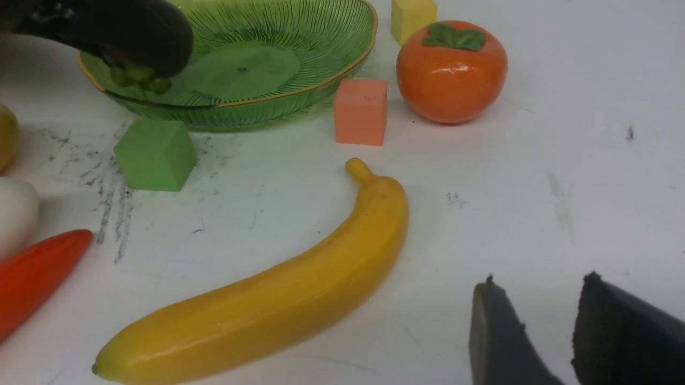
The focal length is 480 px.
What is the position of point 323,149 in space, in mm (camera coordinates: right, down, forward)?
(-21, -38, 354)

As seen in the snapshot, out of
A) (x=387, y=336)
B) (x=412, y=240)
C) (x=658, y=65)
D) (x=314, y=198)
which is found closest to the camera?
(x=387, y=336)

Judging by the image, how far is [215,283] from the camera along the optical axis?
270mm

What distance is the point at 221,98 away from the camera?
409 mm

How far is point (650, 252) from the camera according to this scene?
27.2cm

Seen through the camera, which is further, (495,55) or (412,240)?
(495,55)

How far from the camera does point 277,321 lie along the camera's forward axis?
220mm

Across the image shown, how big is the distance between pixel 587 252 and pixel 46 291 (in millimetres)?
296

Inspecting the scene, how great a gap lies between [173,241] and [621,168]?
0.292 m

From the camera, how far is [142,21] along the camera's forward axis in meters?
0.316

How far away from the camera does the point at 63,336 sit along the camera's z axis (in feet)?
0.822

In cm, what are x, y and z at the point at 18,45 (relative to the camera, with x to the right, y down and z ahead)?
(-34.9, -16.3, 50.7)

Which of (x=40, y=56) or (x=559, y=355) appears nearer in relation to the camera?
(x=559, y=355)

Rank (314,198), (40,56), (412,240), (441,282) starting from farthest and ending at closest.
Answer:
(40,56), (314,198), (412,240), (441,282)

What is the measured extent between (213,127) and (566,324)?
28.0 cm

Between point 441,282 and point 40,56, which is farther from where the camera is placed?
point 40,56

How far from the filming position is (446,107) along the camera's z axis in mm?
343

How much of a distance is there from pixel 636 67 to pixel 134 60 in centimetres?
40.1

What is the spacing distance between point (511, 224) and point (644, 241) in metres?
0.073

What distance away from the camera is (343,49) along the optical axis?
1.426 ft

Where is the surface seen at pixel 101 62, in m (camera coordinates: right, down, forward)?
(-0.205, -0.114, 0.400)

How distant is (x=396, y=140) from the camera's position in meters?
0.358

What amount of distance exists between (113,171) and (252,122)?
0.342ft
